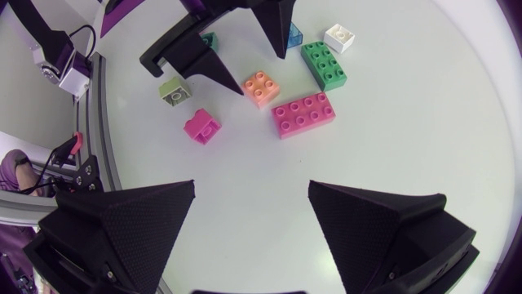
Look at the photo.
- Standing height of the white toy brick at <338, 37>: 1 inch.
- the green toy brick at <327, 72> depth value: 8 inches.
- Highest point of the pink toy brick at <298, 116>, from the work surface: 1 inch.
